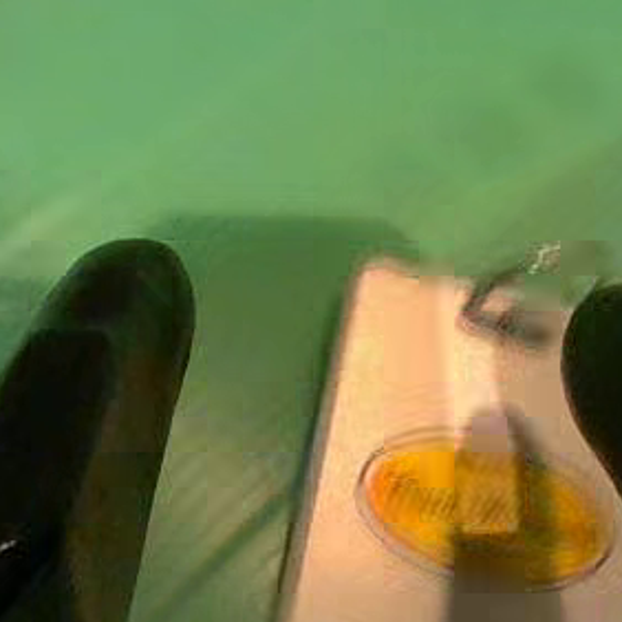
From the image, the width of the yellow label near (x=497, y=517) is estimated at 0.6 in.
The estimated length of the yellow label near (x=497, y=517) is 1.3 in.
Seen from the camera, the yellow label near (x=497, y=517) lies at a depth of 4.5 in.
